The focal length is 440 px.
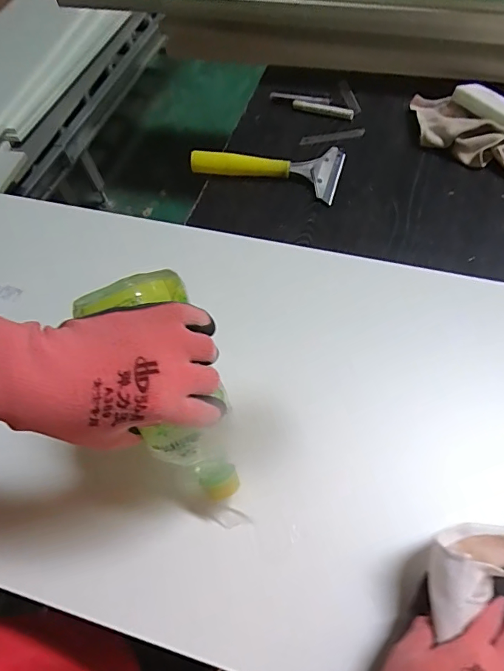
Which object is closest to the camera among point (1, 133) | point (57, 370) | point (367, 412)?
point (57, 370)

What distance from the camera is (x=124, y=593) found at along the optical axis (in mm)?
356

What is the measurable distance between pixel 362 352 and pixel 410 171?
0.912 ft

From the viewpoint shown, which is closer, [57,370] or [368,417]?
[57,370]

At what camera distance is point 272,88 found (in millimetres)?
769

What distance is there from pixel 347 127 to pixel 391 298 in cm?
32.9

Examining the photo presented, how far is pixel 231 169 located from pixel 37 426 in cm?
50.1

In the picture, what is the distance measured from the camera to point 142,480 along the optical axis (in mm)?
401

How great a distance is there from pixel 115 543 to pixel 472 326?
45.3 centimetres

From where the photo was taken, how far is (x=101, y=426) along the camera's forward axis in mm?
256

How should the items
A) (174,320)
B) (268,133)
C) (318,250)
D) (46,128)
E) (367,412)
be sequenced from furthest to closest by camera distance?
1. (46,128)
2. (268,133)
3. (367,412)
4. (318,250)
5. (174,320)

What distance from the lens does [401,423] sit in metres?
0.602

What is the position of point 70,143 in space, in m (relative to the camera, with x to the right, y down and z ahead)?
(-0.613, -0.653, 1.586)

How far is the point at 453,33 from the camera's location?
2.360 feet

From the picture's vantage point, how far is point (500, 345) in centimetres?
52.4

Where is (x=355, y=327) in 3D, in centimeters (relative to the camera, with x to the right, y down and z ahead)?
(14.1, -0.9, 58.5)

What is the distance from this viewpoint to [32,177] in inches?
56.73

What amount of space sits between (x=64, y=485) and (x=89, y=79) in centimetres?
172.2

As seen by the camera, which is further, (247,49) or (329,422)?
(247,49)

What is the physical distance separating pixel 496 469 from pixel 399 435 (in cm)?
13.3

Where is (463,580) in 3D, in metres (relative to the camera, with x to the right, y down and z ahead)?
(0.141, 0.163, 0.278)

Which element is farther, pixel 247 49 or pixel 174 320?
pixel 247 49

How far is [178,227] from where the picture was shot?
0.591 meters
